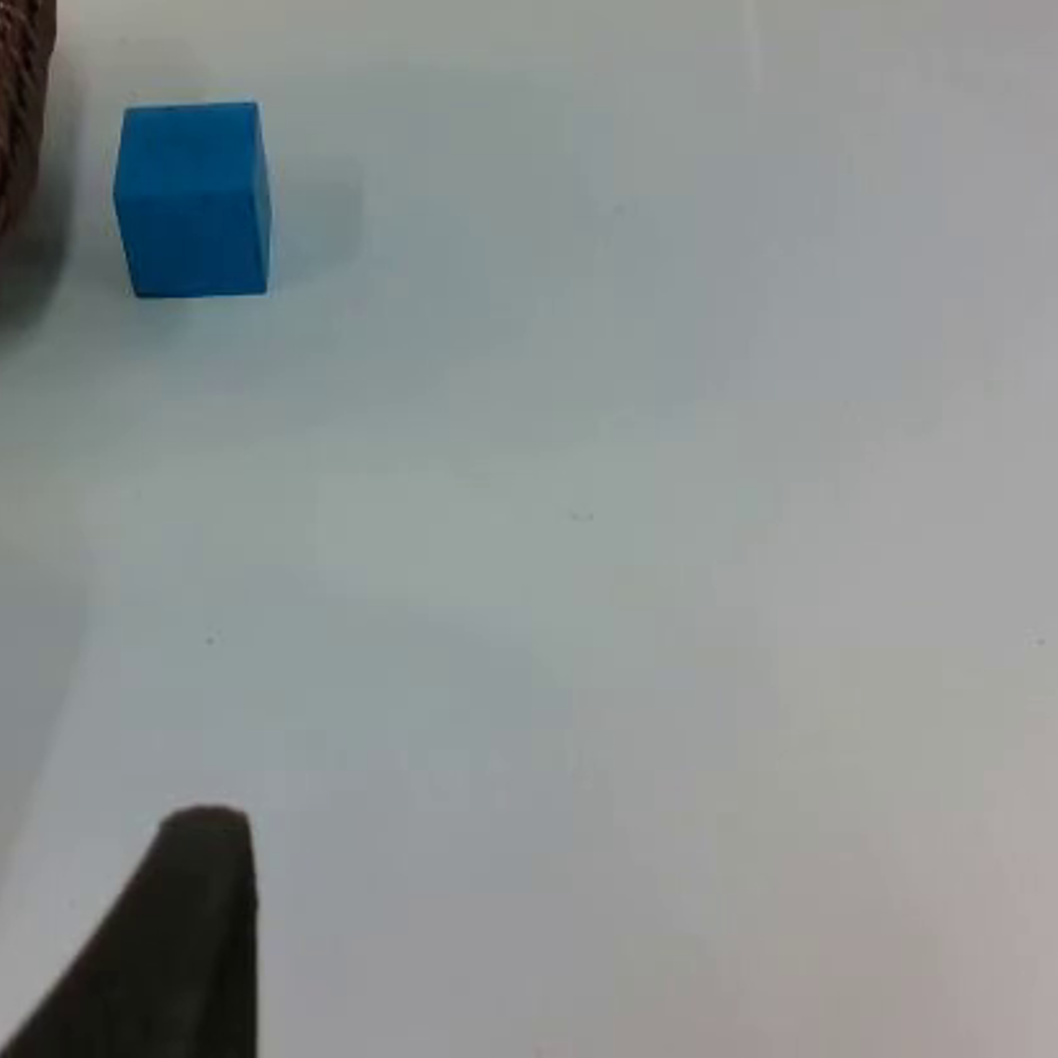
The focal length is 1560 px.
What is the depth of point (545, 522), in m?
0.494
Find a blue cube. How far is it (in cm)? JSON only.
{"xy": [191, 173], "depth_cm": 53.8}
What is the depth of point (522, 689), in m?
0.454
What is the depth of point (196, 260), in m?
0.558
